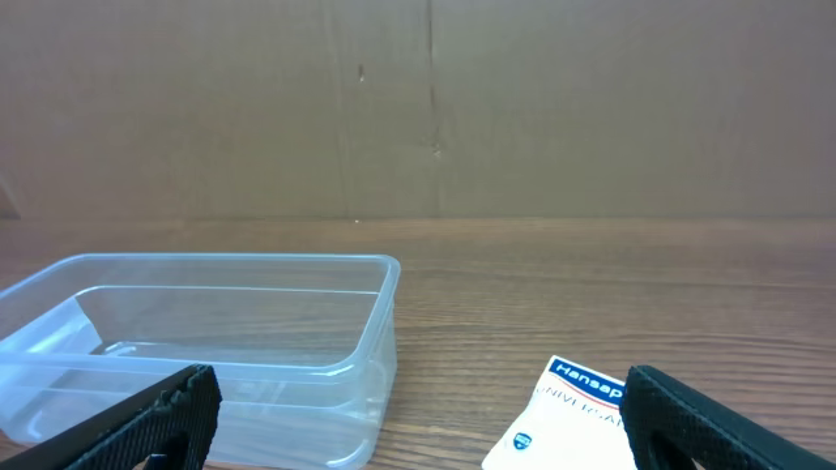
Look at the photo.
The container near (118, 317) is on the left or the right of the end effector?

left

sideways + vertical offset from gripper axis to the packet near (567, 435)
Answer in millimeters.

right 88 millimeters, down 136 millimeters

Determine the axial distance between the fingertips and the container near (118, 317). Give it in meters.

0.26 meters

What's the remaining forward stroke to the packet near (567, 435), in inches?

4 inches

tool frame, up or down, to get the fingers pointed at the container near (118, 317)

down

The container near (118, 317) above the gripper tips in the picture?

yes

